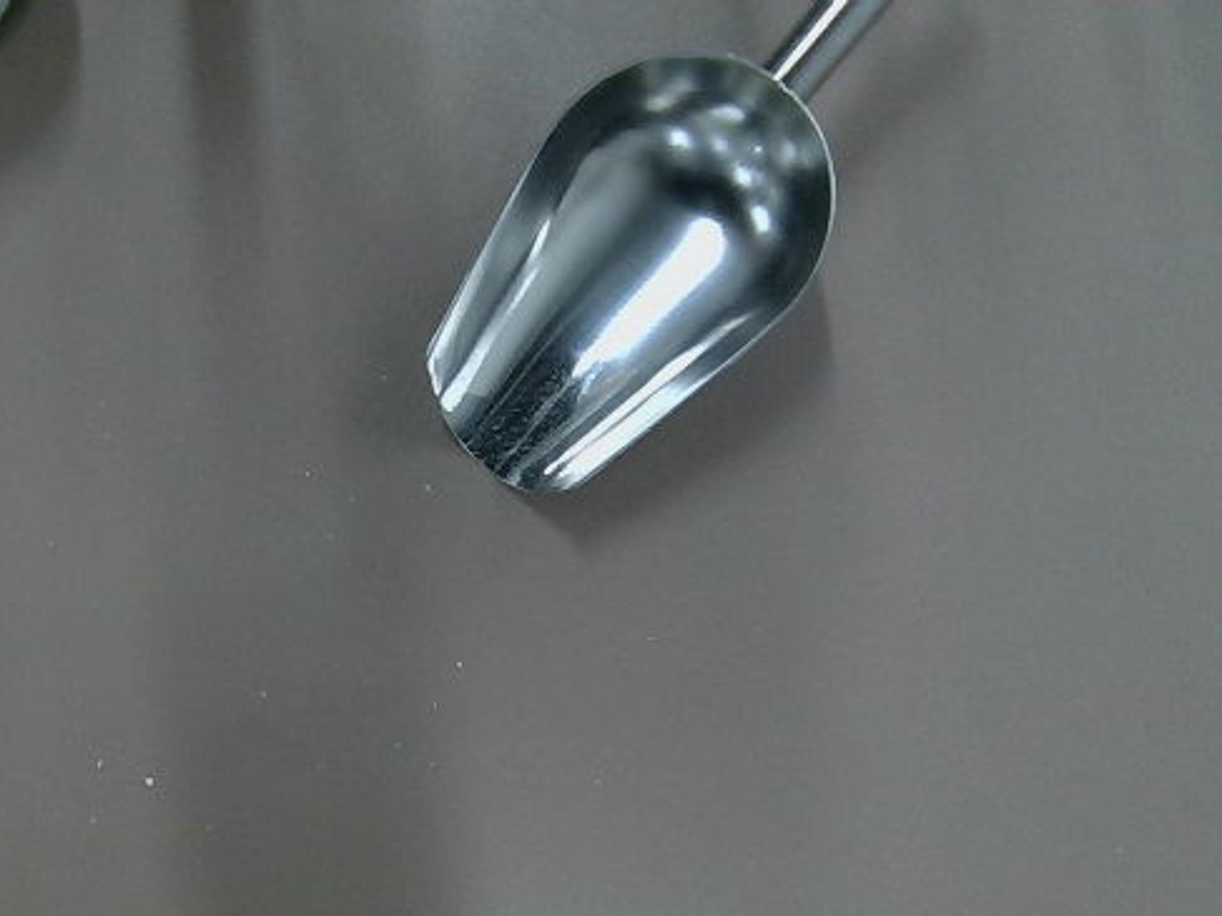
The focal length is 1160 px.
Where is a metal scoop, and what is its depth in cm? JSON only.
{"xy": [656, 239], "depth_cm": 38.5}
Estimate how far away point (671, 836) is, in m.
0.392
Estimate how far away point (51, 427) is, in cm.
43.3
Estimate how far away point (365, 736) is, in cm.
40.8
